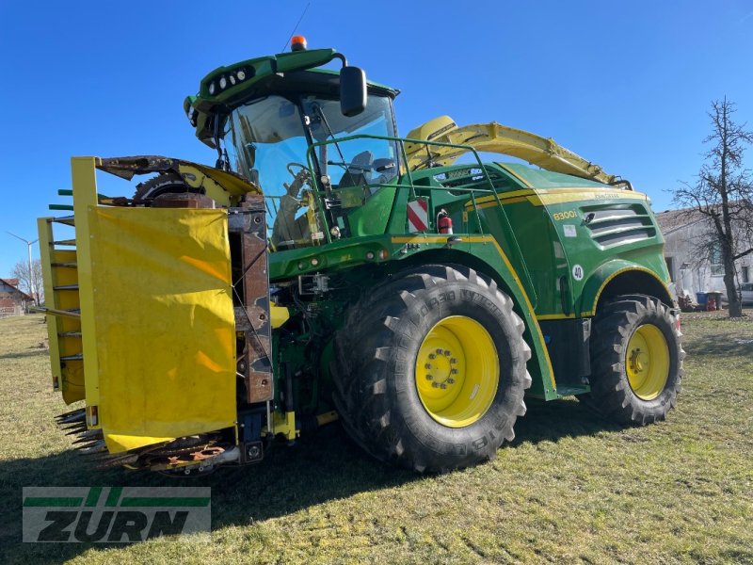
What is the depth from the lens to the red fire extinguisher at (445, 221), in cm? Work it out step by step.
Edge pixels: (444, 208), (444, 234)
Actual size across the view ≈ 20.6 cm
Size in pixels = 234 - 208 = 26 px
Focal length ≈ 540 px
Depth = focal length × actual size / size in pixels = 540 × 20.6 / 26 = 427.8 cm
